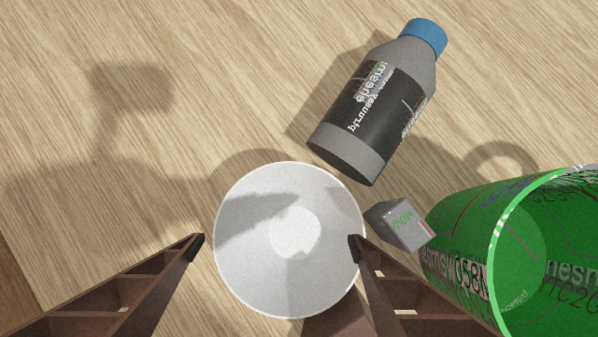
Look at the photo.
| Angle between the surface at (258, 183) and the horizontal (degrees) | 60 |
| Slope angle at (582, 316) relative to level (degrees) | 88 |
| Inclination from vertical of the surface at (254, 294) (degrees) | 29 |
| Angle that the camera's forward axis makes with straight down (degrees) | 9 |
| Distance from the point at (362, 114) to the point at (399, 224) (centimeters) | 7 |
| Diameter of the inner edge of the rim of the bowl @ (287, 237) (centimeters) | 8 |
